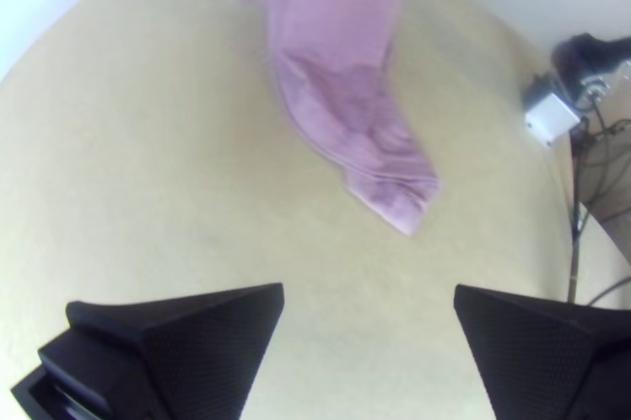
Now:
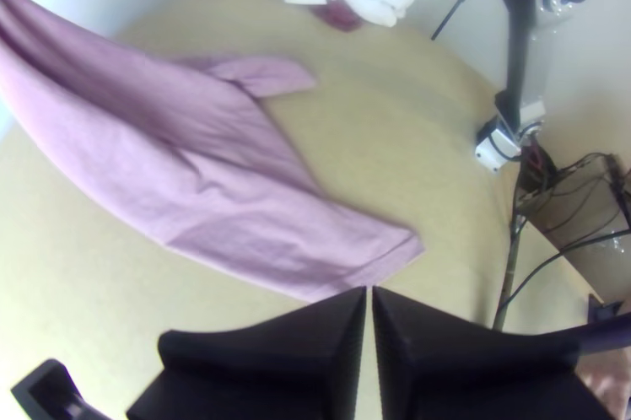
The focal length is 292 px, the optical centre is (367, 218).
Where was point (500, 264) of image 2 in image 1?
[565, 272]
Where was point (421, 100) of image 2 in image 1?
[453, 53]
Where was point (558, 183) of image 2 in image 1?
[592, 151]
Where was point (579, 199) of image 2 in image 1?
[617, 170]
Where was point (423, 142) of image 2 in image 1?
[465, 109]
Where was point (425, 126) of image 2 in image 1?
[464, 87]
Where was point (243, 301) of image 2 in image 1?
hidden
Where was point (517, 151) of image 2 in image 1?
[576, 121]
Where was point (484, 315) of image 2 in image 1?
hidden
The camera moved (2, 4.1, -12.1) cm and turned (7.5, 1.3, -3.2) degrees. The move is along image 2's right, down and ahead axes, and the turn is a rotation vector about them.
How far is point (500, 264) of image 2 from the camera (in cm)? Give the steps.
In image 1: (565, 272)
Lens distortion: too large to triangulate
Depth: about 38.3 cm
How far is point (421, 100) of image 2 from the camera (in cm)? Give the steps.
In image 1: (453, 53)
Lens distortion: too large to triangulate
Depth: about 46.6 cm
